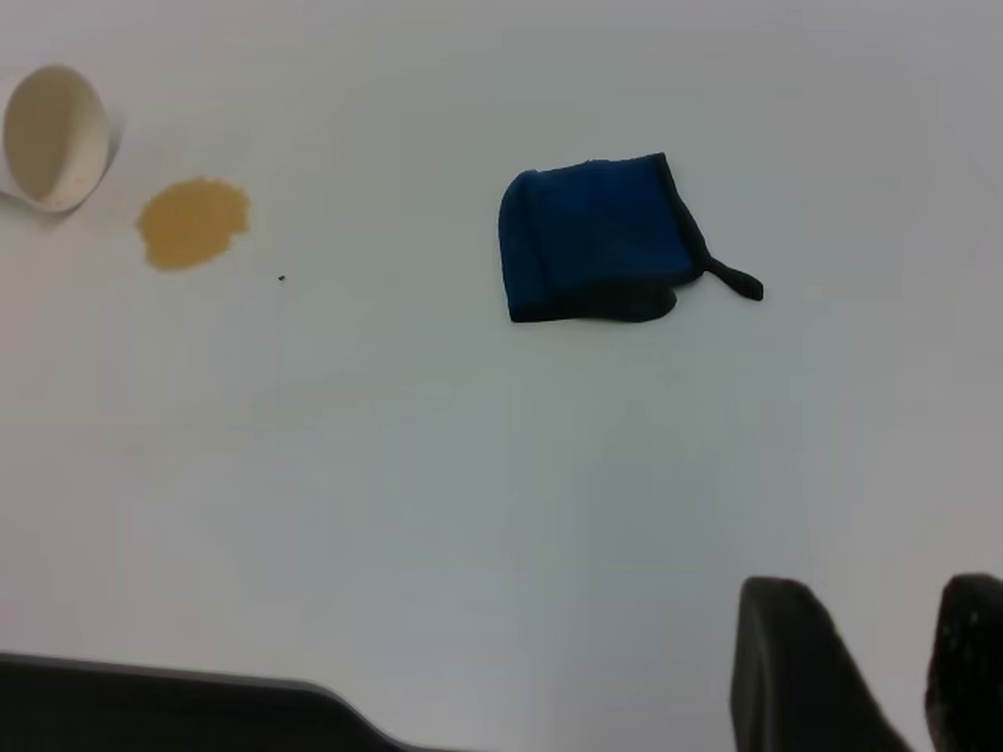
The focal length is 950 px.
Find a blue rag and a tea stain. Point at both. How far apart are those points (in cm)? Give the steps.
Blue rag: pixel (604, 240), depth ≈ 59.6 cm
Tea stain: pixel (195, 224), depth ≈ 62.2 cm
Offset across the image ≈ 26.3 cm
Depth offset = 62.2 − 59.6 = 2.6 cm
Total distance = √(offset across the image² + depth offset²) = √(26.3² + 2.6²) = 26.4 cm
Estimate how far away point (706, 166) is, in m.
0.649
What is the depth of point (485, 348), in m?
0.569
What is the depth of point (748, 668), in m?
0.117
